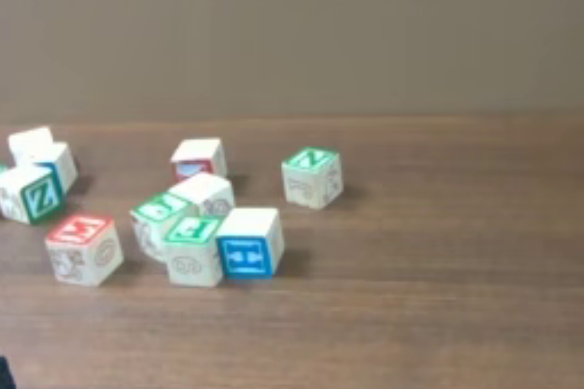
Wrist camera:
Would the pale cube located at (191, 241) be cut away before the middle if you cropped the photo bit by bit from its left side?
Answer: Yes.
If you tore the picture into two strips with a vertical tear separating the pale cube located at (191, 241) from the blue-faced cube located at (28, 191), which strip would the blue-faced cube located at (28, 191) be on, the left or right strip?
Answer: Left.
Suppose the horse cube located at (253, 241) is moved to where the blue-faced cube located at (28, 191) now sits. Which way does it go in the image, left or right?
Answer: Left.
